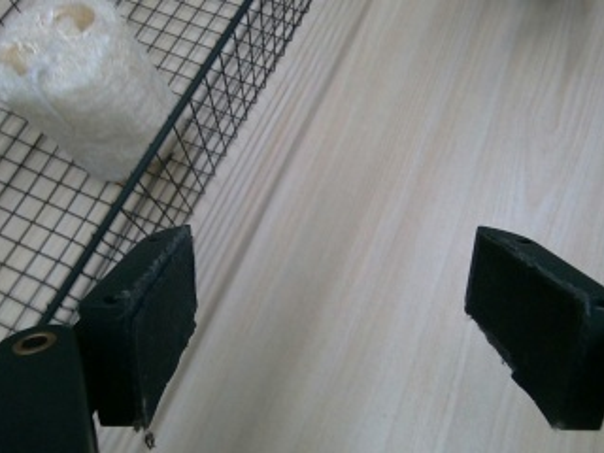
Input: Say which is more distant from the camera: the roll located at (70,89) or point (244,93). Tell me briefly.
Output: The more distant is point (244,93).
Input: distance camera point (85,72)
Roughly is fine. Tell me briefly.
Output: It's 15 cm away.
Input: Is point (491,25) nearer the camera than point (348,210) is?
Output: no
